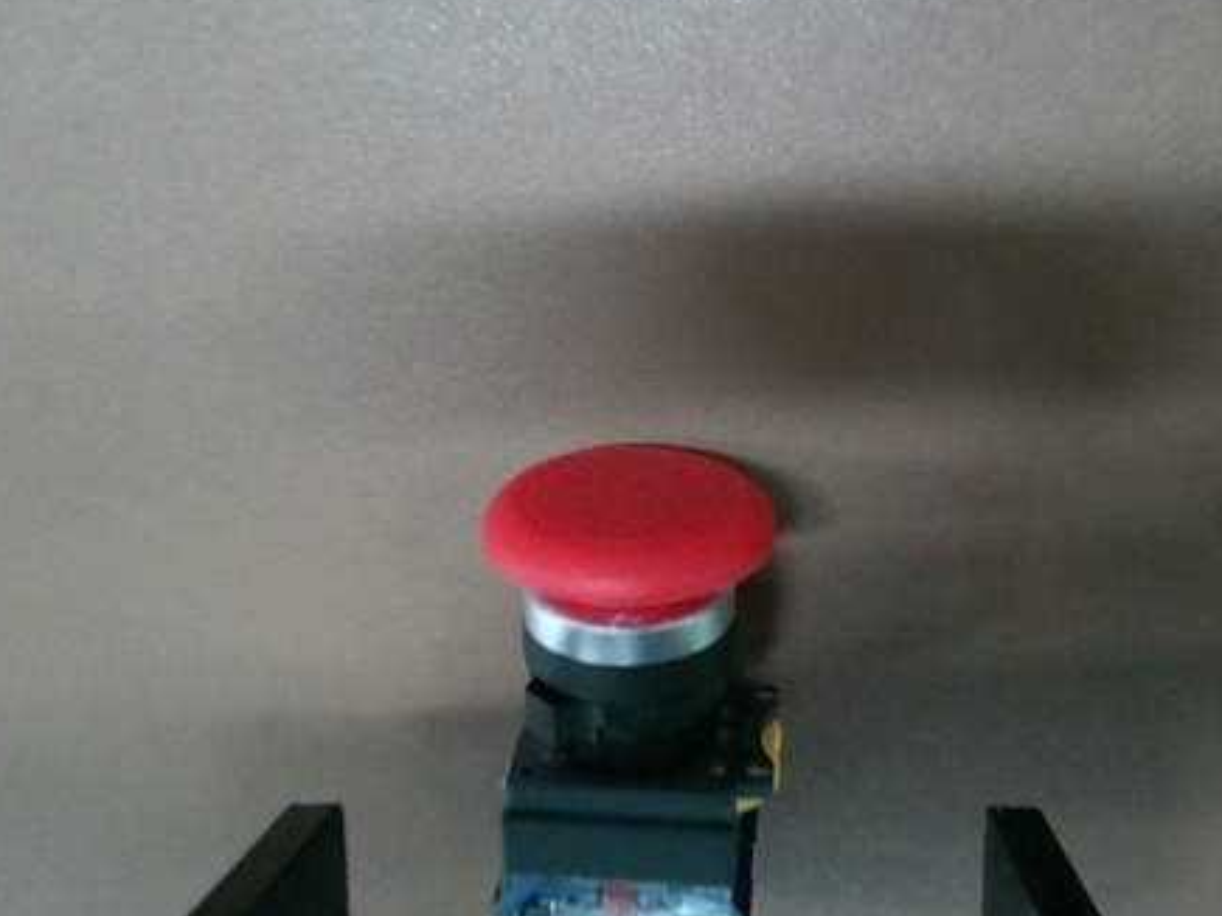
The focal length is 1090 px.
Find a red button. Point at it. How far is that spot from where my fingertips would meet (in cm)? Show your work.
Where the fingertips would meet: at (668, 831), depth: about 16.4 cm
Red button: at (619, 532), depth: about 13.3 cm
Forward = object depth - fingertip depth = 13.3 - 16.4 = -3.1 cm
Right of the fingertips: about -0.4 cm
Down from the fingertips: about -4.9 cm
Straight-line distance = sqrt(forward^2 + right^2 + down^2) = sqrt((-3.1)^2 + (-0.4)^2 + (-4.9)^2) = 5.8 cm
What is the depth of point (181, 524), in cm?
16.5
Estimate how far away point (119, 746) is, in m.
0.177
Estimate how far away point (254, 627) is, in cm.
16.9
